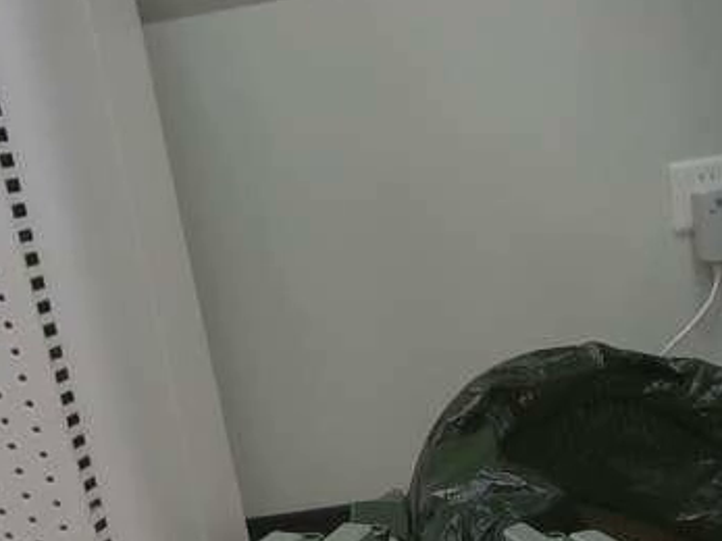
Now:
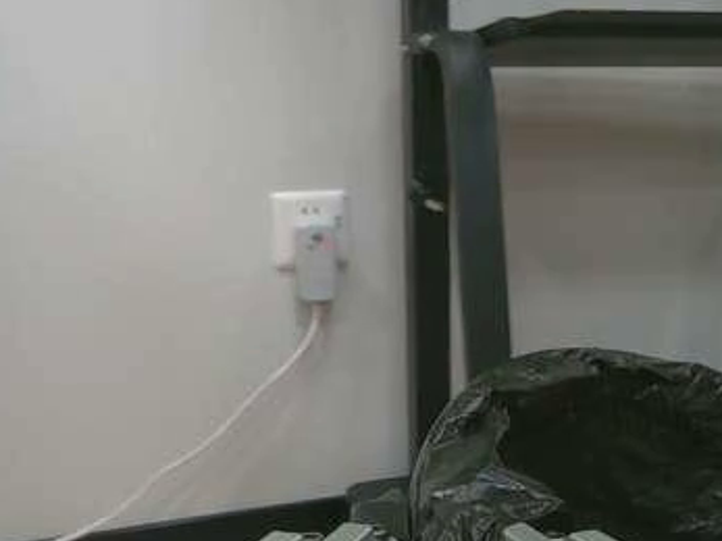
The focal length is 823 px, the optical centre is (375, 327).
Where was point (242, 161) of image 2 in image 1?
[642, 136]
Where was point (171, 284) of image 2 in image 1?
[581, 255]
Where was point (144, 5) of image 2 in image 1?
[551, 7]
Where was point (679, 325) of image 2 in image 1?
out of view
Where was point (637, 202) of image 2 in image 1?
out of view
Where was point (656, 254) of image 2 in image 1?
out of view
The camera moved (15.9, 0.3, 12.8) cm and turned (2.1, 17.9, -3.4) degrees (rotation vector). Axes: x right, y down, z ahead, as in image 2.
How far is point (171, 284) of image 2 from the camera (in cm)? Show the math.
Match in image 1: (581, 255)
Lens distortion: small
With the camera's turn undone = (581, 255) rotated by (-2.1, -17.9, 3.4) degrees = (322, 292)
Parallax in x = 322 - 171 = 151 px
Pixels from centre = 322 - 375 = -53 px
Depth = (focal length * move right - pixels from centre * move ahead) / parallax = (823 * 15.9 - (-53) * 12.8) / 151 = (13085.7 - (-678.4)) / 151 = 13764.1 / 151 = 91.2 cm
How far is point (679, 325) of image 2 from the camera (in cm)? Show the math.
Match in image 1: out of view, so can't triangulate
Estimated depth: about 110.1 cm
